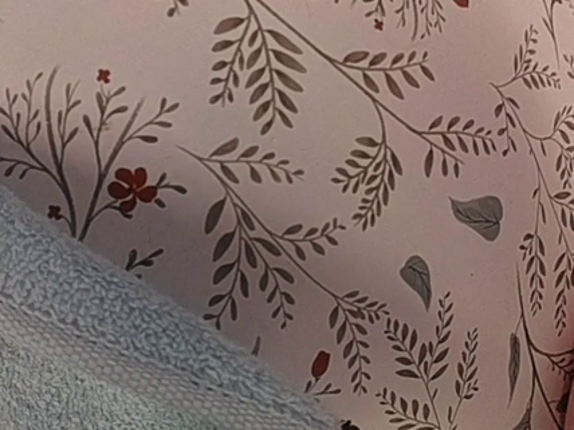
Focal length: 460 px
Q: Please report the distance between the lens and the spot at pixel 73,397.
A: 4.1 inches
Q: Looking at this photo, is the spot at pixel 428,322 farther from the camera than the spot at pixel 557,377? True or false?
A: false
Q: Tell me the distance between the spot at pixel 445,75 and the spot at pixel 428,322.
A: 3.8 inches
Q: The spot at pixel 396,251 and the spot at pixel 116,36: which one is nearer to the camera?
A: the spot at pixel 116,36
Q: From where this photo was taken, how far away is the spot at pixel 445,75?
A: 6.3 inches
